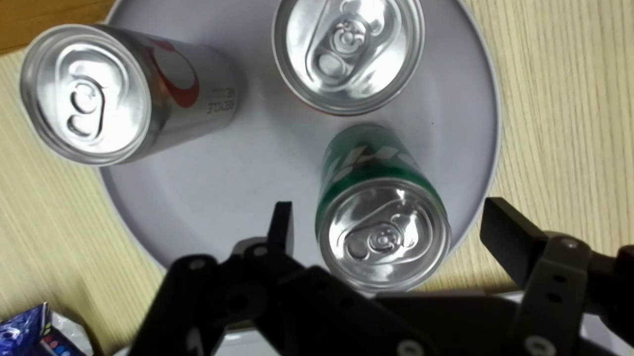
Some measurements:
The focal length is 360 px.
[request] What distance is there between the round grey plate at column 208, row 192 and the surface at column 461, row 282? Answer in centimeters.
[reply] 19.9
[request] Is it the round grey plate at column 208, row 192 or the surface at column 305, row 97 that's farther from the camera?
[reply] round grey plate at column 208, row 192
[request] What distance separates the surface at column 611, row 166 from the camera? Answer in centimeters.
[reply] 23.9
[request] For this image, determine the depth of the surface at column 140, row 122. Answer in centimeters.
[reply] 14.2
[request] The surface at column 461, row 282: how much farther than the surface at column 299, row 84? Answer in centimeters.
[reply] 13.4
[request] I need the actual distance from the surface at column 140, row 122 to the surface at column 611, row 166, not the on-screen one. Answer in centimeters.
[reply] 28.1
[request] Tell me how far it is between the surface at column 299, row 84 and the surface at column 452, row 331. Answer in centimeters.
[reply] 9.6
